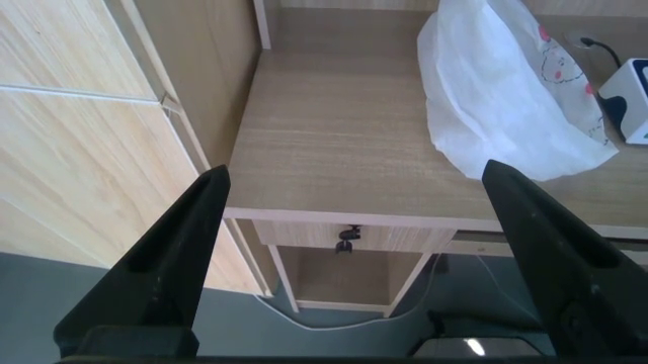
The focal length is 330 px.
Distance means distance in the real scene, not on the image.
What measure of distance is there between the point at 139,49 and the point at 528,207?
34.2 cm

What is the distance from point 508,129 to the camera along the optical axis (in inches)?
15.13

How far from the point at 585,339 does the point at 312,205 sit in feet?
1.103

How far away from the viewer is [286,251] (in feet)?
2.289

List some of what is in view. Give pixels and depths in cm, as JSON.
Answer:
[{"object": "bag", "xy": [506, 91], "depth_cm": 37.8}, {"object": "scanner", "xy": [627, 96], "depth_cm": 45.6}]

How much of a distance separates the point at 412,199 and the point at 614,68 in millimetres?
454

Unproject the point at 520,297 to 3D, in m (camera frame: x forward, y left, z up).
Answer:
(1.029, -0.617, -0.335)

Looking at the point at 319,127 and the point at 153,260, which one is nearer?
the point at 153,260

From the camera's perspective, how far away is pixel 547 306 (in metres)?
0.093

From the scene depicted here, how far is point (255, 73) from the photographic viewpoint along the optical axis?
0.547 m

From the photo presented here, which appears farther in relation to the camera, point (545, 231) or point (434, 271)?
point (434, 271)

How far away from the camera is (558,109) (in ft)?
1.247

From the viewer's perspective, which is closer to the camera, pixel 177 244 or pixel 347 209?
pixel 177 244

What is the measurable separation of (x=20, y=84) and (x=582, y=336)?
50.3 centimetres

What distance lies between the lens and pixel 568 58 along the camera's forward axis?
475mm

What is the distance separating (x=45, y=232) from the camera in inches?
31.32

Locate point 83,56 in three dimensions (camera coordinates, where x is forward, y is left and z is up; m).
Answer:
(0.317, 0.224, 0.127)

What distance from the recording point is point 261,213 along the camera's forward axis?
0.412 meters
